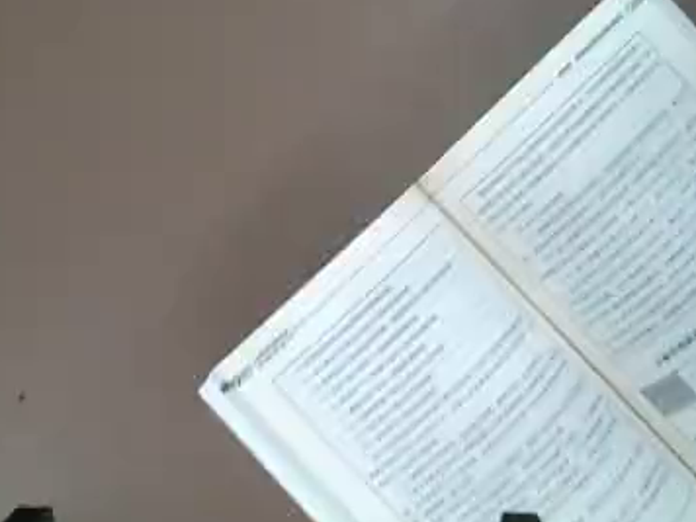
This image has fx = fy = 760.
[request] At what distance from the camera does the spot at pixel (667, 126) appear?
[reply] About 16.3 inches
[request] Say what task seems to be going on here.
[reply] The gripper seems to be positioned to handle a book, though the exact task isn't clear.
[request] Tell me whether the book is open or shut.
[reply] The book is open.
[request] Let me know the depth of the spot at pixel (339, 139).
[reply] About 16.5 inches
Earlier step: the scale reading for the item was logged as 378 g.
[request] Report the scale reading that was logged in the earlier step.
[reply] The logged scale reading was 378 g.
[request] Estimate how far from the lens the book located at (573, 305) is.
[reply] About 15.8 inches
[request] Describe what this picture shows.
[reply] An open book with printed text on its pages lies at an angle on a plain brownish surface, with small dark tips visible at the bottom edge of the view.
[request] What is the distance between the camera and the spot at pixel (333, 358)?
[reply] About 14.9 inches
